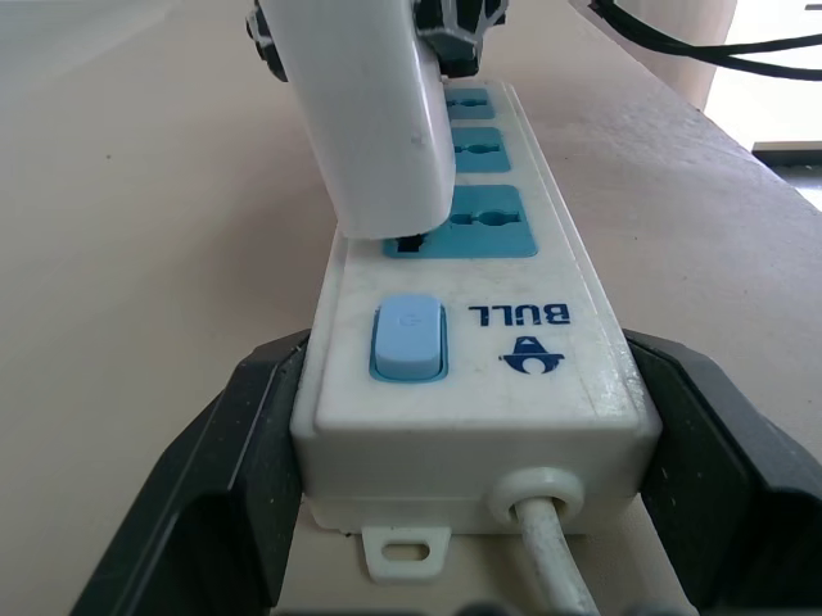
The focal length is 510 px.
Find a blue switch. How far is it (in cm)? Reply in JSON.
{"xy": [409, 326], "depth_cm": 8.5}
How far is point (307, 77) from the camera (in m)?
0.077
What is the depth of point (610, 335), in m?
0.088
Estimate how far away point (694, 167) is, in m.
0.213
